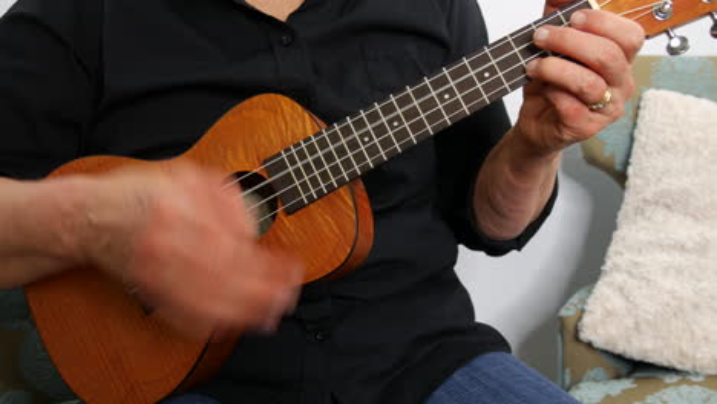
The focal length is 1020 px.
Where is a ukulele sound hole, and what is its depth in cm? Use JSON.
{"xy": [258, 198], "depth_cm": 76.4}
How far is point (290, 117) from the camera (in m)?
0.756
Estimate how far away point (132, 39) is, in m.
0.800
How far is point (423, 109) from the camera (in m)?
0.739
